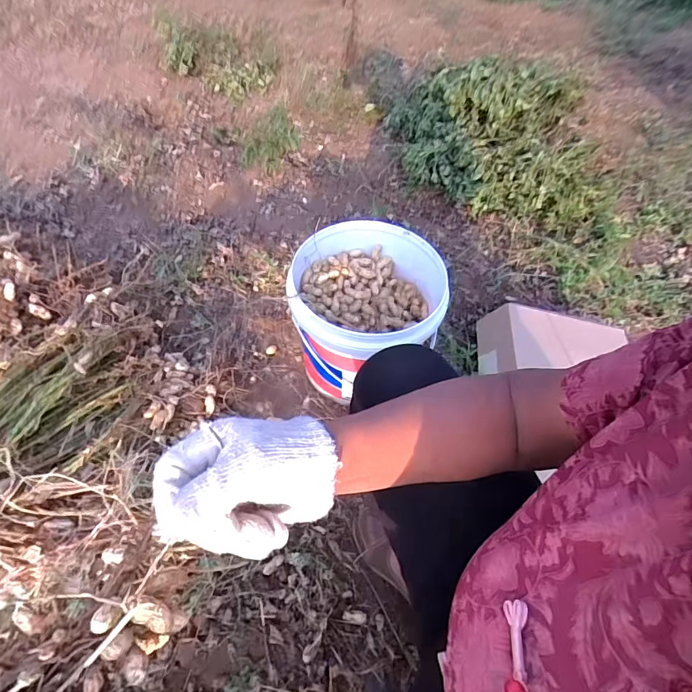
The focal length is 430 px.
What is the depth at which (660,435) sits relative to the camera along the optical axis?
0.712 feet

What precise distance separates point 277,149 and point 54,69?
4.228 feet

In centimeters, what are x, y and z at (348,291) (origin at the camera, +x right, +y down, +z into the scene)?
(0.4, -10.0, 78.9)

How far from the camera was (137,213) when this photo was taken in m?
1.219

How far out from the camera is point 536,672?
20.8cm

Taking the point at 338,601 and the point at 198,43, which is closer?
the point at 338,601

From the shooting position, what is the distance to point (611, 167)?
1.575 m

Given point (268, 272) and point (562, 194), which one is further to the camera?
point (562, 194)

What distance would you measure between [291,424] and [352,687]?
457 millimetres

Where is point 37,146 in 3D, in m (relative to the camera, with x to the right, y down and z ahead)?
(-1.024, -0.662, 1.418)

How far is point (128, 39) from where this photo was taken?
208.2 centimetres

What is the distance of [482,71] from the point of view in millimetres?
1297

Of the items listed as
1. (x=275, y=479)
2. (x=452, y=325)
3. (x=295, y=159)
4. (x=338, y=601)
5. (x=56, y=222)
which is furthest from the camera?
(x=295, y=159)

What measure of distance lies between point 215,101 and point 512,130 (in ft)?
3.833

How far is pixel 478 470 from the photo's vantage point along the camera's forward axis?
36.4 centimetres

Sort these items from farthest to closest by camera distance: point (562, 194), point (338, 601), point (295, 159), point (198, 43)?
point (198, 43), point (295, 159), point (562, 194), point (338, 601)

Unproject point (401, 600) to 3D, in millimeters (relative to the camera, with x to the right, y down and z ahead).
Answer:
(83, 380, 638)

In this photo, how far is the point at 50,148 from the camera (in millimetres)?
1408

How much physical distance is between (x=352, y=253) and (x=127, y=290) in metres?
0.433

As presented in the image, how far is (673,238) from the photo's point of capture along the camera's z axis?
4.564ft

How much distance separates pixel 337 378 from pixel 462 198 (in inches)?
35.28

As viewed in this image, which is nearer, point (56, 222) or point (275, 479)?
point (275, 479)

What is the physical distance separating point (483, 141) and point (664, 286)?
0.696 m
